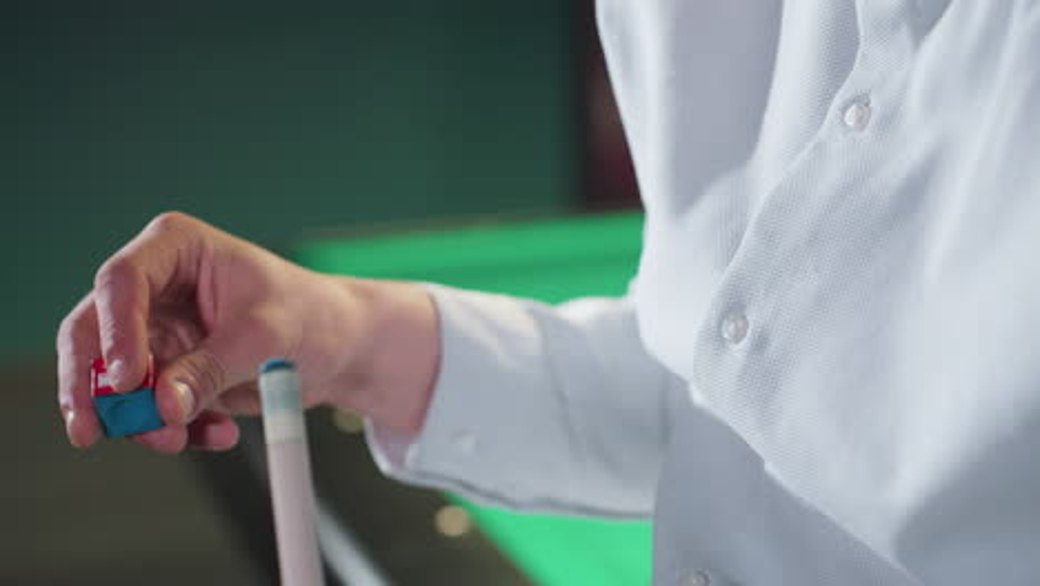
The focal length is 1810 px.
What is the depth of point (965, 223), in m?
0.811
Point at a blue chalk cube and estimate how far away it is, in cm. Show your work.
Position in the image: (127, 411)
Opposite edges: (98, 413), (156, 411)
Apparent size = sqrt((156 - 98)^2 + (413 - 411)^2) = 58 px
Physical size ≈ 2.7 cm
Distance = focal length * physical size / apparent size = 1810 * 2.7 / 58 = 84.3 cm
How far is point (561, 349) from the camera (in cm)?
110.2
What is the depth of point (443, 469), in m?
1.089
